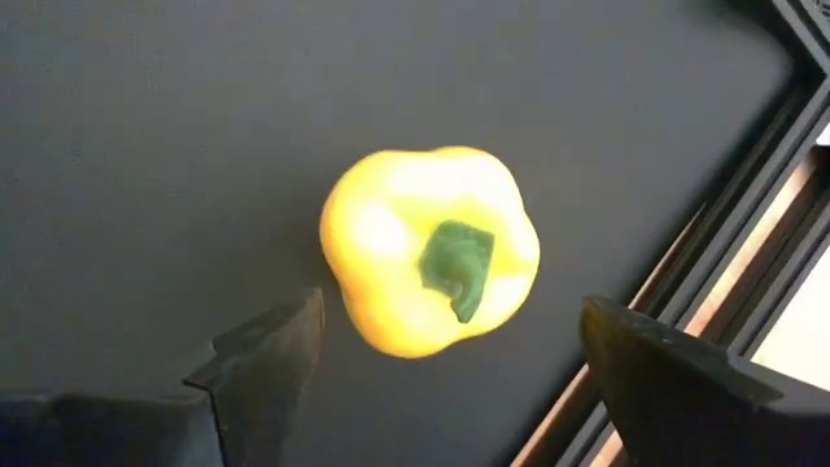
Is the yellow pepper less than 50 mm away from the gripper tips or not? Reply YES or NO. YES.
